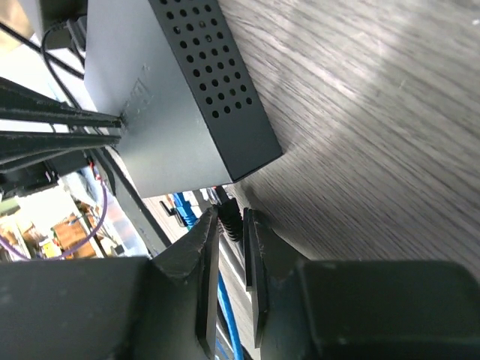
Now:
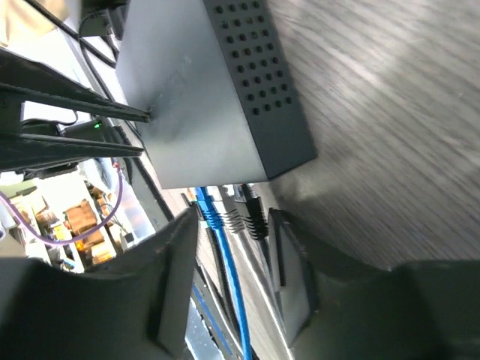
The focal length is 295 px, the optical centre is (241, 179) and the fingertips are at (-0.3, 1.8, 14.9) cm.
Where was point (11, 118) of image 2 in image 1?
out of view
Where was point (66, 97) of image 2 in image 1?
[26, 110]
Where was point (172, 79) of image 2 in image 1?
[136, 87]
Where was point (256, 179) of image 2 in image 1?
[222, 181]
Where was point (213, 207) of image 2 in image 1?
[192, 212]
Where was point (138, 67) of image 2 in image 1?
[104, 76]
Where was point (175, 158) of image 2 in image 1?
[148, 165]
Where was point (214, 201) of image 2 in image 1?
[191, 206]
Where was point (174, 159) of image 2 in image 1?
[147, 166]
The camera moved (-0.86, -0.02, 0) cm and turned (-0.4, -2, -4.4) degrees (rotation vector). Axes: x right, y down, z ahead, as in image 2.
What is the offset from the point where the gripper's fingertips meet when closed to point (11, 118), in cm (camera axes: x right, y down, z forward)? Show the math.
Same point in image 1: out of view, so can't triangulate
Depth ≈ 17.5 cm
Right of the camera ≈ -13.8 cm
Down from the camera ≈ -3.7 cm
Offset = (right, down, depth) − fingertips = (-13.8, -3.7, 17.5) − (-0.3, 1.8, 14.9) = (-13.5, -5.5, 2.6) cm
Is that point where the fingertips would close? no
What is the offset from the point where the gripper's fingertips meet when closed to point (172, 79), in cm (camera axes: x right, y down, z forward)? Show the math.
Same point in image 1: (136, 87)
Lens distortion: small, but the point shifts too little to triangulate reliably
Depth ≈ 13.6 cm
Right of the camera = (x − centre x) × depth ÷ focal length = (172 − 241) × 13.6 ÷ 295 = -3.2 cm
Down from the camera = (y − centre y) × depth ÷ focal length = (79 − 179) × 13.6 ÷ 295 = -4.6 cm
Offset = (right, down, depth) − fingertips = (-3.2, -4.6, 13.6) − (-0.3, 1.8, 14.9) = (-2.9, -6.4, -1.3) cm
Is that point where the fingertips would close? no
